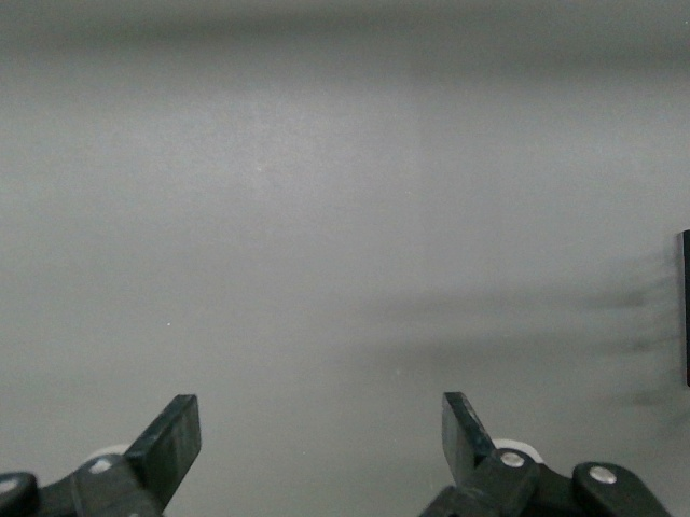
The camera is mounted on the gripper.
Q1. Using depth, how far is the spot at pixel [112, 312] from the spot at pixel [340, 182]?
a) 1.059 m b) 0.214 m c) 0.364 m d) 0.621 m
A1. c

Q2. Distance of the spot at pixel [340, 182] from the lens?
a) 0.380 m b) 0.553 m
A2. b

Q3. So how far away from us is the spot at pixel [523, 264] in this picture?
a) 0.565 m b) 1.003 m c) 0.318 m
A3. a

